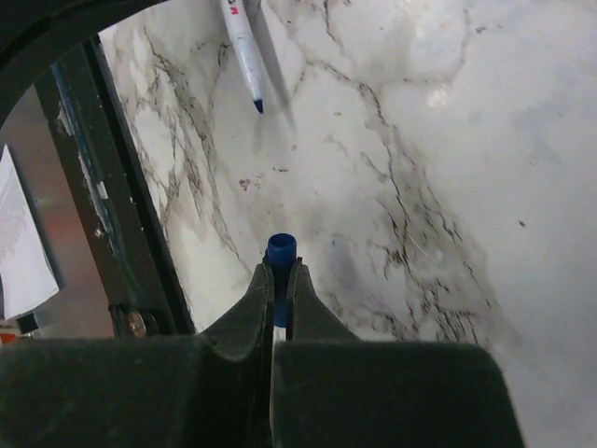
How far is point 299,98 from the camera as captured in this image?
167 millimetres

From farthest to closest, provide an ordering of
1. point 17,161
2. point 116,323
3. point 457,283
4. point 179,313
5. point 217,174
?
1. point 17,161
2. point 116,323
3. point 179,313
4. point 217,174
5. point 457,283

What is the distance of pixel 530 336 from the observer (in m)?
0.127

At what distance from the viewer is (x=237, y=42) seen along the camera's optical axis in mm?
156

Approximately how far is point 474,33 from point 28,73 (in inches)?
5.92

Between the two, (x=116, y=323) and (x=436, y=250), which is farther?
(x=116, y=323)

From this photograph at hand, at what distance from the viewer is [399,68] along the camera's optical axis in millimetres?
135

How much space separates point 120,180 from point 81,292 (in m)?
0.208

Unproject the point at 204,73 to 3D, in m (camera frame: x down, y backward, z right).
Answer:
(-0.086, -0.205, -0.054)

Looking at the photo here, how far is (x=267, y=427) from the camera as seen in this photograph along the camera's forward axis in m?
0.068

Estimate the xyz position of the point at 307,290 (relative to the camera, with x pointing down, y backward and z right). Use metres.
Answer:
(0.019, -0.109, 0.002)

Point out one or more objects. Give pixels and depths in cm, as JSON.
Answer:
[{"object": "black frame rail", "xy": [122, 234], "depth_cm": 32.8}, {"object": "blue marker cap", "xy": [281, 250], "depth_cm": 13.5}]

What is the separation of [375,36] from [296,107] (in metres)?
0.047

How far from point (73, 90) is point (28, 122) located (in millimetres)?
145

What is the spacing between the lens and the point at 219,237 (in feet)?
0.764

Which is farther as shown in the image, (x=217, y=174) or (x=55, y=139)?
(x=55, y=139)

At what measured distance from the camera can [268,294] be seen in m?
0.106

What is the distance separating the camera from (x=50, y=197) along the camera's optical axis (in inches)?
16.89
